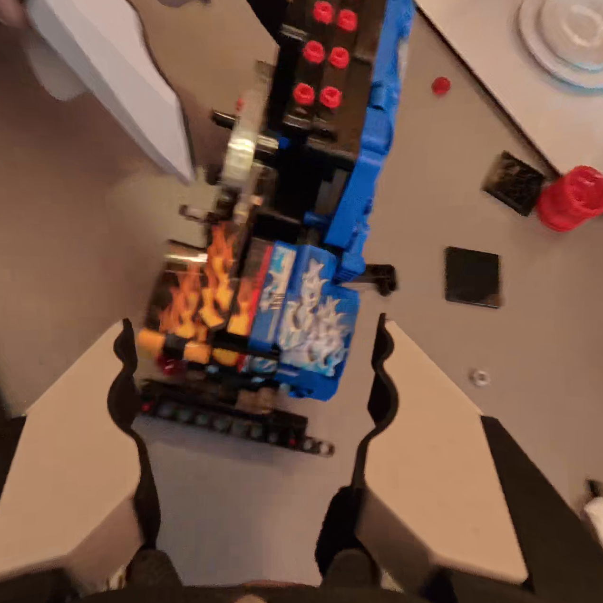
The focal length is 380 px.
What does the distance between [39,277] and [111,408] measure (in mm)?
126

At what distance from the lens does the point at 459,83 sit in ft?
0.927

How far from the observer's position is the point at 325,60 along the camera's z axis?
0.447 ft

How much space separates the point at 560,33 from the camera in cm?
30.1

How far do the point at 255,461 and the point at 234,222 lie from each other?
0.107 metres

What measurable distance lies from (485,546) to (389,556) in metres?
0.016

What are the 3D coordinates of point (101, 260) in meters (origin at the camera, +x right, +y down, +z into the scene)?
(-0.099, -0.019, 0.182)

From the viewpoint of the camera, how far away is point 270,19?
0.185 m

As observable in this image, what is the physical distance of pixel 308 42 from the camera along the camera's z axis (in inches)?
5.37

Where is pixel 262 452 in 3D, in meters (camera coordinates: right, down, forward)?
(-0.019, 0.072, 0.171)

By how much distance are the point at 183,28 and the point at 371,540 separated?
10.95 inches

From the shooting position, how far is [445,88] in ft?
0.892

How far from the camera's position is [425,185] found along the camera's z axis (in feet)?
0.815

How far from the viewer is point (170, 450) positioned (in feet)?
0.525

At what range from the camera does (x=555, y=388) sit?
0.739 feet

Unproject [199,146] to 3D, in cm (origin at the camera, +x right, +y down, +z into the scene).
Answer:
(-5.8, -8.2, 21.8)
